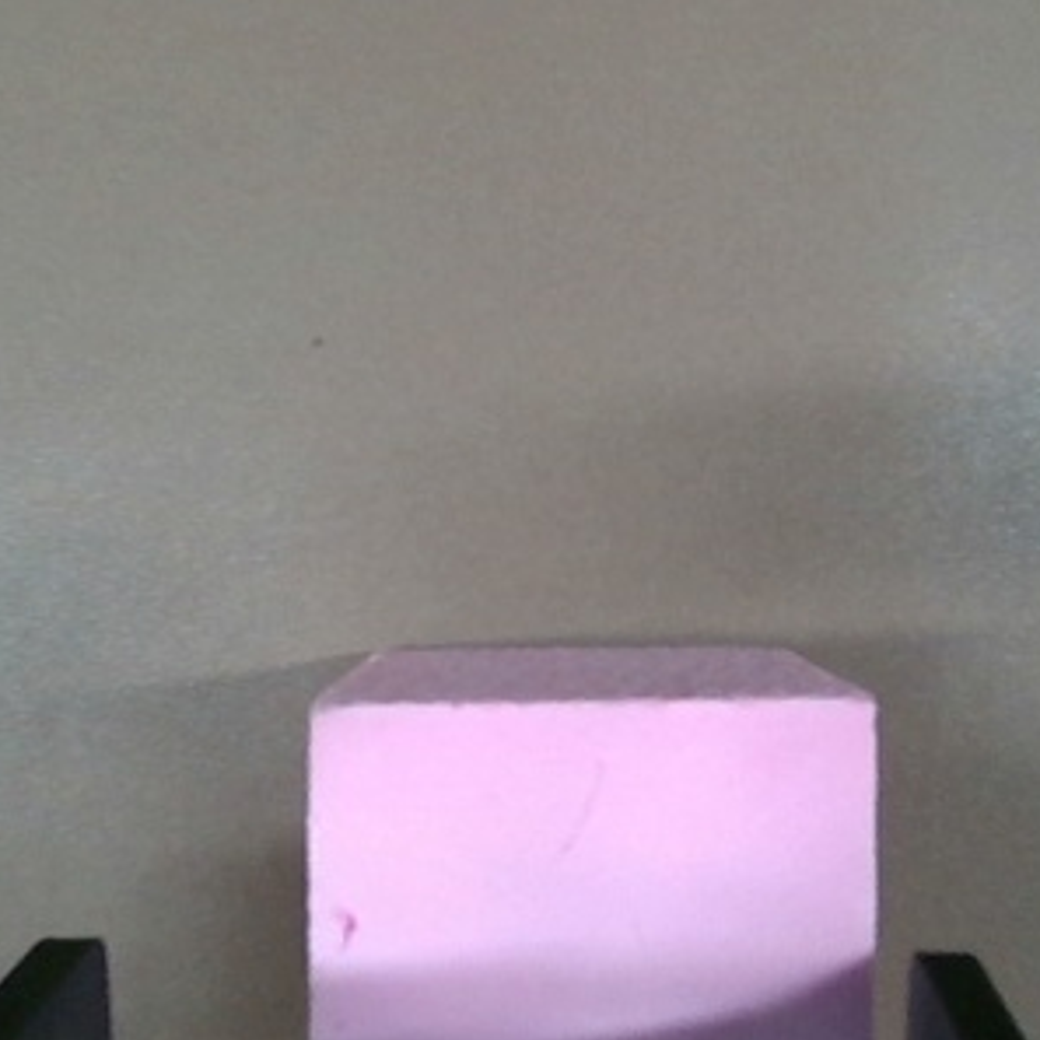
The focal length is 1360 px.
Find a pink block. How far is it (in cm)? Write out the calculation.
Location: (593, 968)
Endpoints: (309, 971), (873, 971)
Size in the image = 873 - 309 = 564 px
Actual size: about 6.0 cm
Distance from the camera = focal length * actual size / size in the image = 1360 * 6.0 / 564 = 14.5 cm
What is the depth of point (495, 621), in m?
0.202
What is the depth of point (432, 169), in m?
0.203
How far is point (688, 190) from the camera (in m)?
0.205
